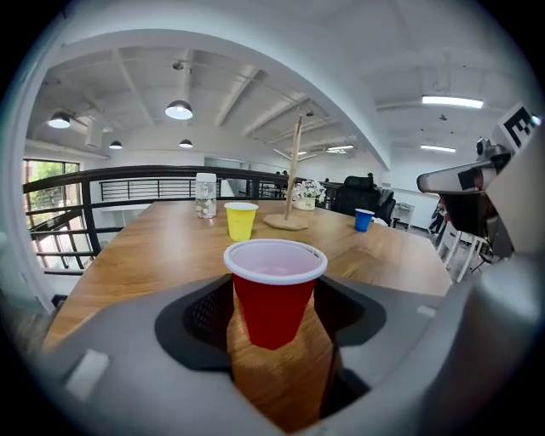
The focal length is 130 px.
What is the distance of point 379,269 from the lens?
20.1cm

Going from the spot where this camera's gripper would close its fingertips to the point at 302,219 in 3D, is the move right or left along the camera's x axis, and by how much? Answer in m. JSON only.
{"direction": "right", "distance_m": 0.100}

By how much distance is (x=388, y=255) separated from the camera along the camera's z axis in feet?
0.839

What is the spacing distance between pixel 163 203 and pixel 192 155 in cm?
646.9

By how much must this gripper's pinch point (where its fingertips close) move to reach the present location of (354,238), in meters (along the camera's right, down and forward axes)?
(0.244, 0.022, 0.251)

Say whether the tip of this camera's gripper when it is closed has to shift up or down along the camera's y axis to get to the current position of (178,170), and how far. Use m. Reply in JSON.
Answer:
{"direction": "up", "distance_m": 0.348}

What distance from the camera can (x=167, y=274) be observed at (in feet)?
0.462

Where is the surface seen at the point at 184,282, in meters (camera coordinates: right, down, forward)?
(-0.119, 0.091, 0.138)

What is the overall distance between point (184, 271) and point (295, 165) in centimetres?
39.9

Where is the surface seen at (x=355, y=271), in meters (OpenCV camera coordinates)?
(0.148, 0.104, 0.199)

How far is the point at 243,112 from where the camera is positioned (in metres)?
4.266

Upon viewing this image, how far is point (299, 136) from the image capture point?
15.06 inches

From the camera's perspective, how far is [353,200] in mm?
1268

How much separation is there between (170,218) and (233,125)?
22.260ft

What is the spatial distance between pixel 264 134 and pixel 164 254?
24.095 ft

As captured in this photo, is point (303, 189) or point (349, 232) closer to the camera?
point (349, 232)

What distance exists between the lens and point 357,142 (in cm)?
468.6

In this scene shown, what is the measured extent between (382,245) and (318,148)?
23.010 feet

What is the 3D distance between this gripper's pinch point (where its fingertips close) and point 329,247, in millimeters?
220

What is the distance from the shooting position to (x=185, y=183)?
5.463 m

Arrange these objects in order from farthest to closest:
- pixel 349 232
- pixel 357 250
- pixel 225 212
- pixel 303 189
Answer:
pixel 303 189 > pixel 225 212 > pixel 349 232 > pixel 357 250

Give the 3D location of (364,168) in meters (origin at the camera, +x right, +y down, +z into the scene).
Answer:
(4.357, -2.219, 5.231)

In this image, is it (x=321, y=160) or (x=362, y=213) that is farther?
(x=321, y=160)

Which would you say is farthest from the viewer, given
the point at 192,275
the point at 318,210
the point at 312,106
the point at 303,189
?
the point at 312,106

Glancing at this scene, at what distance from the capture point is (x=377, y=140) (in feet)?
8.530

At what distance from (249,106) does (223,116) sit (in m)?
1.264

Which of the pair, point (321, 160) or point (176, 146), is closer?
point (176, 146)
